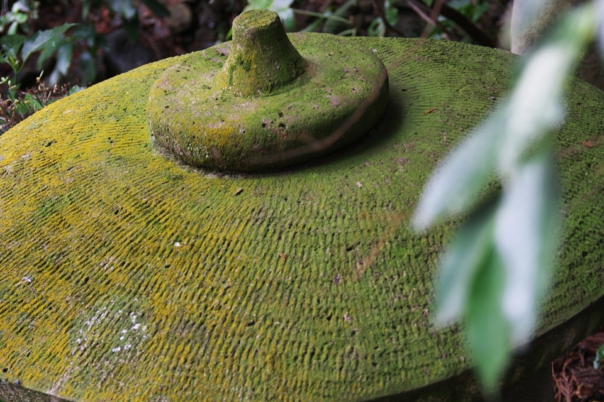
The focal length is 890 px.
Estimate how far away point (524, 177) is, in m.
0.509
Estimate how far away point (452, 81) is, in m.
1.285
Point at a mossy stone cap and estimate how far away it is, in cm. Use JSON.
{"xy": [268, 98], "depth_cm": 115.3}
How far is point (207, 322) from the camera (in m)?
0.946
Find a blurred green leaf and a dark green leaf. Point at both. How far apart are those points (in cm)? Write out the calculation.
Blurred green leaf: at (526, 240), depth ≈ 49.5 cm
Dark green leaf: at (488, 322), depth ≈ 49.8 cm
Difference in the image plane ≈ 5.0 cm
Depth difference = 49.8 - 49.5 = 0.3 cm
Straight-line distance = sqrt(difference in the image plane^2 + depth difference^2) = sqrt(5.0^2 + 0.3^2) = 5.0 cm
